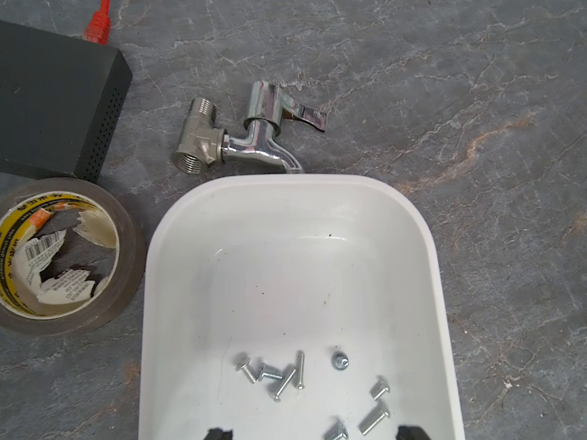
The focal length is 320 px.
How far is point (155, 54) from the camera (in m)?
0.271
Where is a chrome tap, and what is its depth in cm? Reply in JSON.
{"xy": [208, 147], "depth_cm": 23.4}
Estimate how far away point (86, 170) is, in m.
0.228
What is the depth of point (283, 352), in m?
0.227
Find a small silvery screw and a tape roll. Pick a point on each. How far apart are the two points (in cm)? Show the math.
Small silvery screw: at (380, 412), depth ~ 22.2 cm
Tape roll: at (29, 205), depth ~ 21.6 cm
Offset in the image plane ~ 27.3 cm
Depth offset = 22.2 - 21.6 = 0.6 cm
Distance = sqrt(offset in the image plane**2 + depth offset**2) = sqrt(27.3**2 + 0.6**2) = 27.3 cm
